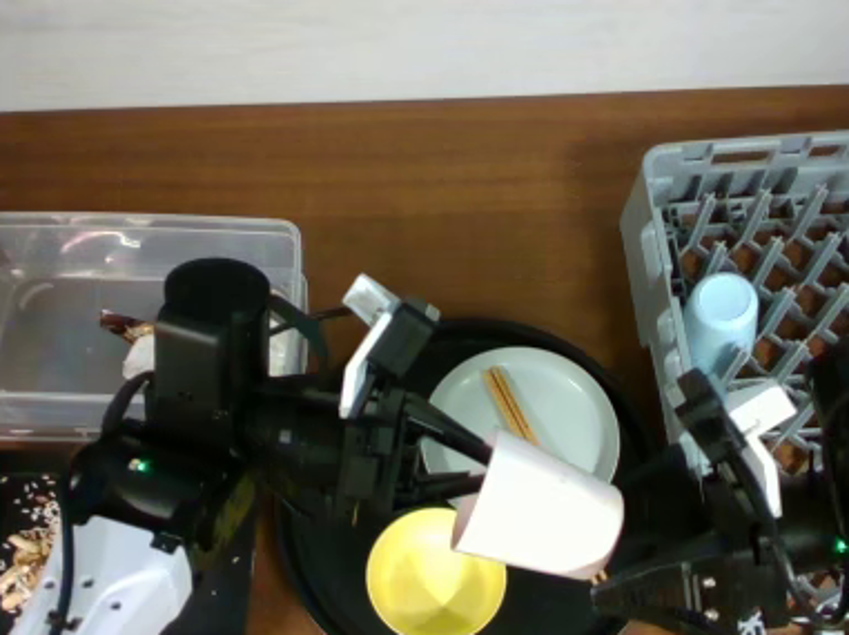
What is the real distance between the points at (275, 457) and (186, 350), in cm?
9.1
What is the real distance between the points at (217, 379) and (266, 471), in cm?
8.2
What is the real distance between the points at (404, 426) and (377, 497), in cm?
4.7
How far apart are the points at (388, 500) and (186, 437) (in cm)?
12.2
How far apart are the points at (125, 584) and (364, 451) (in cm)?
14.4
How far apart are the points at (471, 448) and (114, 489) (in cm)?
20.2
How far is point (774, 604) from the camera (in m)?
0.545
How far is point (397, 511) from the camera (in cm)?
60.2
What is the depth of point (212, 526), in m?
0.536
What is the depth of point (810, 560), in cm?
56.0
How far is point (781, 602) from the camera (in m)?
0.544
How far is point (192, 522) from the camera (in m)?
0.516
